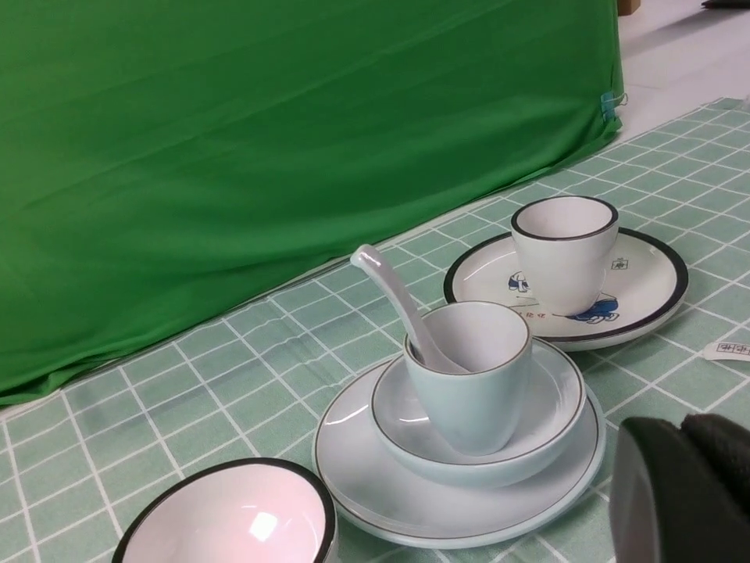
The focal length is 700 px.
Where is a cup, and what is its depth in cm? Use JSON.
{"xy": [566, 229], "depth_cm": 54.6}
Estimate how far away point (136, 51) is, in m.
0.557
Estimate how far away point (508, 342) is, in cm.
41.3
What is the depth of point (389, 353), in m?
0.556
